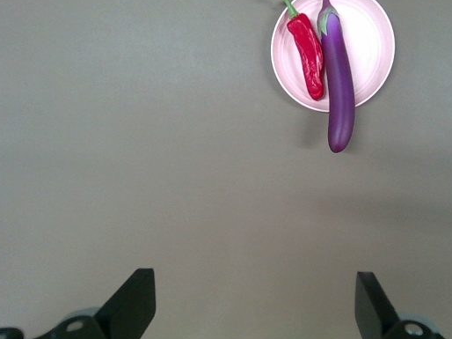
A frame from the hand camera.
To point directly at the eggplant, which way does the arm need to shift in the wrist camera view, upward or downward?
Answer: Up
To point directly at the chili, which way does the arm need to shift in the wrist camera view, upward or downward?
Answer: Up
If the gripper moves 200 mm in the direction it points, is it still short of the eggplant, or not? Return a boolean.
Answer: True
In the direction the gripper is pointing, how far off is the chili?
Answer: 393 mm
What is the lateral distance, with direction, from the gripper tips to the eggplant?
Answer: Right: 104 mm
